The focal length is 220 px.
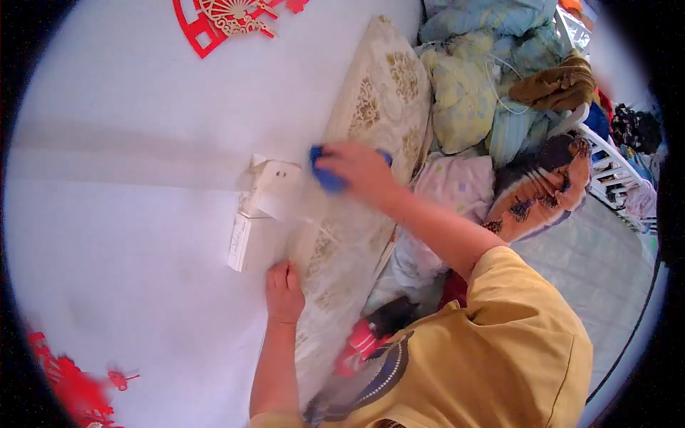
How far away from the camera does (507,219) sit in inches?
20.54

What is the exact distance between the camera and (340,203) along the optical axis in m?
0.438

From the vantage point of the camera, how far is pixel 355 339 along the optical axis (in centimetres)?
88.6

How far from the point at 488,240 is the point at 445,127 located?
1.583 feet

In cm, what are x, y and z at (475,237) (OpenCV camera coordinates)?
(22.5, 4.2, 31.0)

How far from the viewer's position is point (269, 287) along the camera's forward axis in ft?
1.317

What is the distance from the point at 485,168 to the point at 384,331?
81.0 cm

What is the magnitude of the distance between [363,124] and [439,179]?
1.391 ft

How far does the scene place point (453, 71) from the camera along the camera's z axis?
50.9cm

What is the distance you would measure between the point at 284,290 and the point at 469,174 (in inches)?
27.02

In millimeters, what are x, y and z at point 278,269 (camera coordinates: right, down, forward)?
(-117, 113, 407)

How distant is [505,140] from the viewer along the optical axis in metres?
0.554

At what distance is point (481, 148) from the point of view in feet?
2.082

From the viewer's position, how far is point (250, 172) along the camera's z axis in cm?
28.8

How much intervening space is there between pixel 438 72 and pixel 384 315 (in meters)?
0.987

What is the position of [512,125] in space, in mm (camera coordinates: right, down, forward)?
(572, -286, 513)

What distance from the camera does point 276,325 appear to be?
1.265 ft
